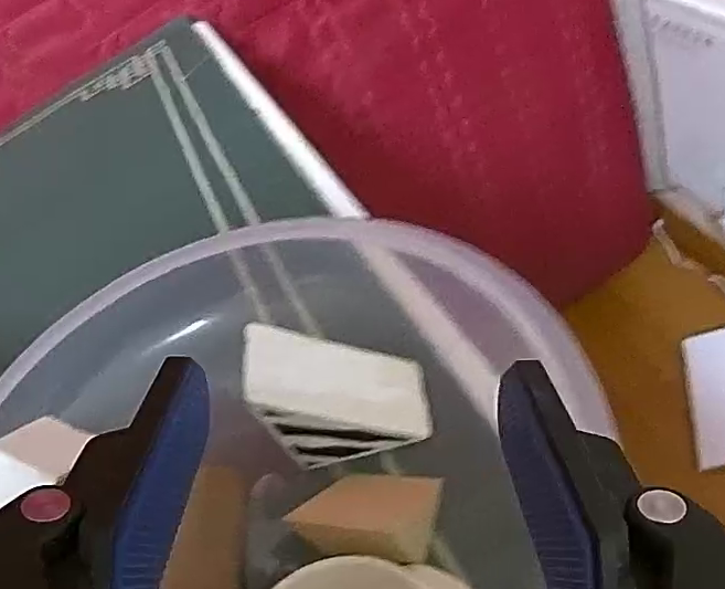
Question: If I'm looking through this camera, how far away is the spot at pixel (715, 276)? (Unit: centimeters) Number only.
Answer: 100.7

Question: how far is it the spot at pixel (597, 291) to the spot at pixel (294, 435)
(Unit: centimeters) Number only.
Answer: 99.4

Question: How much extra distance from the camera does the spot at pixel (641, 39) have compared with the spot at pixel (294, 435)? (Unit: centimeters) Number only.
Answer: 63.3

Question: From this vantage point, how far off is the spot at pixel (574, 126)? (Unit: centimeters) Number only.
Answer: 89.2

Question: Of the spot at pixel (536, 326) and the spot at pixel (597, 291), which lies nearer to the camera?
Answer: spot at pixel (536, 326)

Question: Can you tell how far the spot at pixel (373, 525) is from the camera? (Unit: centimeters) Number only.
Answer: 16.4

Question: Checking: how far is the spot at pixel (715, 276) from the spot at pixel (641, 39)? (Unit: centimeters) Number only.
Answer: 41.3

